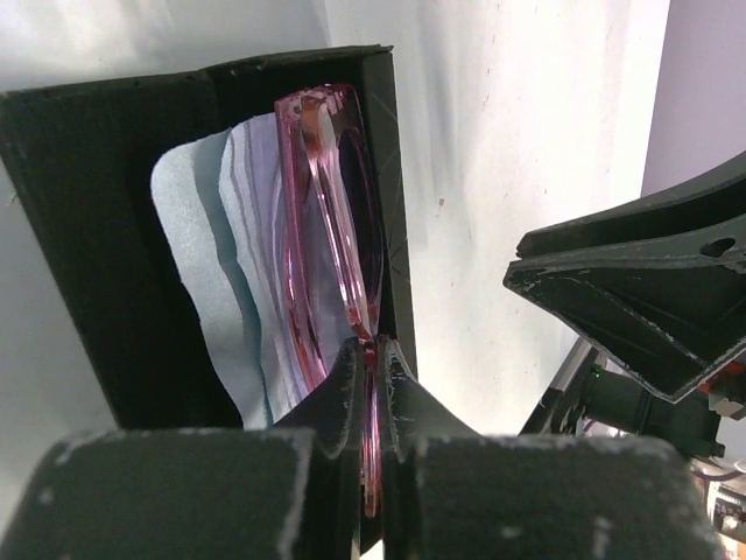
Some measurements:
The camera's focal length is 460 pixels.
(1) how far left-right is the black case near 93,233 relative to the hand
(Unit: inches) Return JSON. Positive means right.
Solution: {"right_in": -2.2}
(2) From fingertips to the sunglasses near 332,233, what's the distance? (Unit: inches) Return JSON.
Solution: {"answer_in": 1.6}
(3) Where does the blue cloth near 198,268 sit laterally compared with the fingertips? (Unit: inches) Return JSON. Positive means right.
Solution: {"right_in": -1.6}
